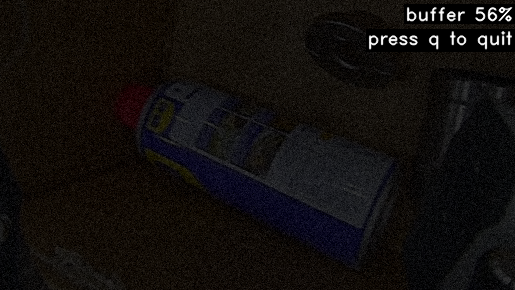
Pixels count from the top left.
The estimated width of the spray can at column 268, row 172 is 6.4 centimeters.
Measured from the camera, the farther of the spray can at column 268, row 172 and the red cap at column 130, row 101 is the red cap.
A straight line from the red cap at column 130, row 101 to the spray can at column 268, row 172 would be 12.8 centimeters long.
